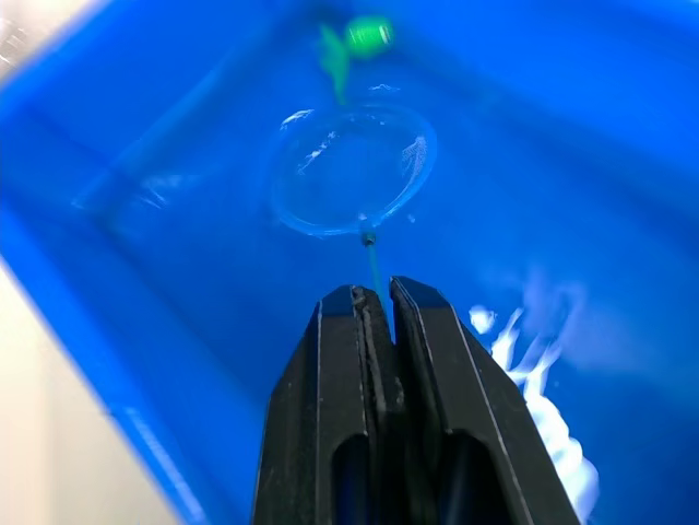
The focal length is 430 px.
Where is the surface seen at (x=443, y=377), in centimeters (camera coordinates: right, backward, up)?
(1.3, -6.1, -1.7)

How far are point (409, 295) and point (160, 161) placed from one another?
17.8 cm

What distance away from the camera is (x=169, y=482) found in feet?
0.30

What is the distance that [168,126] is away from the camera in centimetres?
21.0

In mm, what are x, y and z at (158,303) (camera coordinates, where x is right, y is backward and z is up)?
(-78, -175, -18)

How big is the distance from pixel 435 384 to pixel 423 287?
2.3 centimetres

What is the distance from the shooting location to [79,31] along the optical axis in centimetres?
17.5

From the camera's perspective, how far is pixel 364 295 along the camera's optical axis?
0.266ft

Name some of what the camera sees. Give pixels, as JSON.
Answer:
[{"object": "net", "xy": [352, 171]}]

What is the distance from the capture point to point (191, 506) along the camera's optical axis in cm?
8.7

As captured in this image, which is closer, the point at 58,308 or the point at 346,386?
the point at 346,386

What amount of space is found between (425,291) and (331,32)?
17.1 cm

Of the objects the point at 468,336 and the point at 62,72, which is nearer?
the point at 468,336

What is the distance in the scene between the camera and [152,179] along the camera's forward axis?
21.1 cm

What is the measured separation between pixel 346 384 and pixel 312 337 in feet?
0.04

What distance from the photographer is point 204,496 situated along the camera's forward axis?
9.0 centimetres

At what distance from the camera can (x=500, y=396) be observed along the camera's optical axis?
6.1 cm
